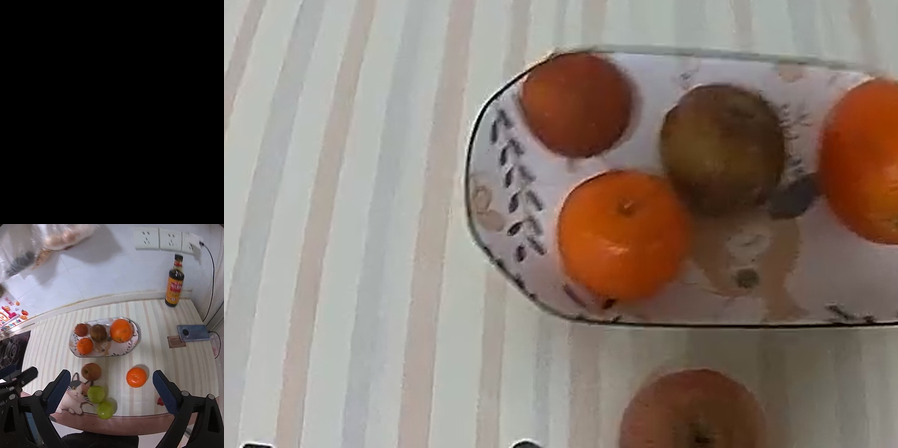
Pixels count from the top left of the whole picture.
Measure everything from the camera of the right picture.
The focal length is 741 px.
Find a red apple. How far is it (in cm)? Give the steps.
Location: (692, 436)
Edges: (619, 439), (766, 439)
Span in pixels = 766 - 619 = 147 px
Actual span ≈ 6.3 cm
Depth = focal length * actual span / span in pixels = 741 * 6.3 / 147 = 31.8 cm
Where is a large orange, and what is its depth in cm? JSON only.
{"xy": [888, 177], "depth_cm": 33.1}
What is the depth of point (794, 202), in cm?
39.5
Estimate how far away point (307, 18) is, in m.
0.44
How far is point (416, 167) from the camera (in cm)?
40.1
